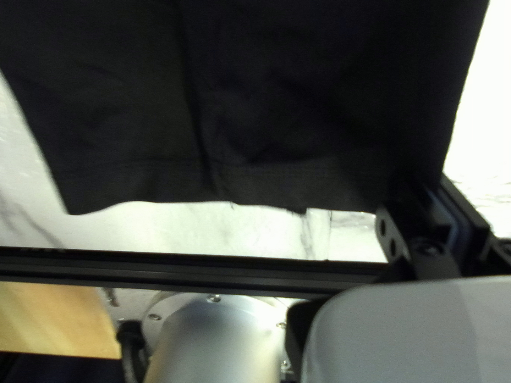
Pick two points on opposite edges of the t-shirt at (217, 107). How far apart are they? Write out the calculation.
True span ≈ 19.2 cm
Edges: (21, 107), (457, 107)
Apparent span = 457 - 21 = 436 px
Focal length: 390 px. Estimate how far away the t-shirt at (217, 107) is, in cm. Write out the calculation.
Distance from the camera = focal length · true span / apparent span = 390 · 19.2 / 436 = 17.2 cm
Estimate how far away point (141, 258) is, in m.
0.267
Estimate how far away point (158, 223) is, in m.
0.244
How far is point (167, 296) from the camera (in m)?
0.295
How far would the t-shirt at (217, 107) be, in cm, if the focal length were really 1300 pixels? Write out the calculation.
Distance from the camera = focal length · true span / apparent span = 1300 · 19.2 / 436 = 57.2 cm
